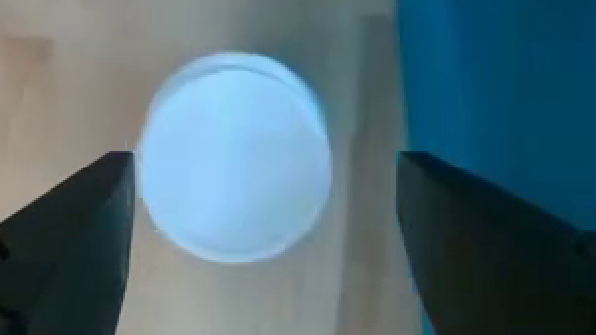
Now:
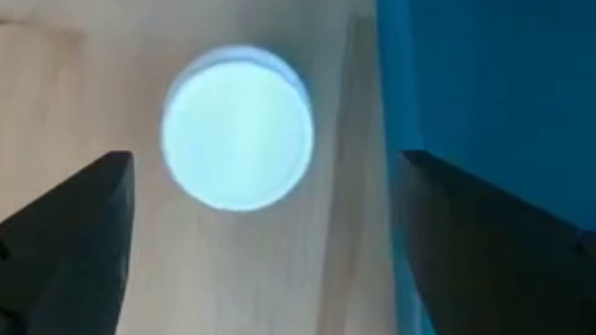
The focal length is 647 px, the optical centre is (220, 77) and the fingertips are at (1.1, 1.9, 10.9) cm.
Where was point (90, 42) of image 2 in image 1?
[59, 52]
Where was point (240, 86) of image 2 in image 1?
[237, 97]
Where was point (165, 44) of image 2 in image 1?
[146, 54]
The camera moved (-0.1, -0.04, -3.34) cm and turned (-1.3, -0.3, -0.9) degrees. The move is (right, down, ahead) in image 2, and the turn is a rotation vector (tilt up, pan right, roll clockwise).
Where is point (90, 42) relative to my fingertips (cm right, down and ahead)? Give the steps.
Match in image 1: (59, 52)
Lens distortion: small
With the camera's turn undone = (59, 52) rotated by (1.3, 0.3, 0.9) degrees = (63, 35)
Parallax in x = 63 - 90 = -27 px
Pixels from centre = 63 - 220 = -157 px
Depth = (focal length * move right - pixels from centre * move ahead) / parallax = (647 * (-0.1) - (-157) * (-3.34)) / (-27) = (-64.7 - 524.38) / (-27) = -589.08 / (-27) = 21.8 cm
Right of the camera = (x - centre x) * depth / focal length = (90 - 220) * 21.8 / 647 = -4.4 cm
Down from the camera = (y - centre y) * depth / focal length = (42 - 77) * 21.8 / 647 = -1.2 cm
Offset = (right, down, depth) - fingertips = (-4.4, -1.2, 21.8) - (1.1, 1.9, 10.9) = (-5.5, -3.1, 10.9) cm
If I closed now, would that point be between the fingertips? no
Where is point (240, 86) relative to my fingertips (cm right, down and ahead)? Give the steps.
Match in image 1: (237, 97)
Lens distortion: small
With the camera's turn undone = (237, 97) rotated by (1.3, 0.3, 0.9) degrees = (240, 83)
Parallax in y = 83 - 86 = -3 px, too small to triangulate
Depth by eye ≈ 14.9 cm
Right of the camera = (x - centre x) * depth / focal length = (240 - 220) * 14.9 / 647 = 0.5 cm
Down from the camera = (y - centre y) * depth / focal length = (86 - 77) * 14.9 / 647 = 0.2 cm
Offset = (right, down, depth) - fingertips = (0.5, 0.2, 14.9) - (1.1, 1.9, 10.9) = (-0.6, -1.7, 4.0) cm
If I closed now, would that point be between the fingertips? no
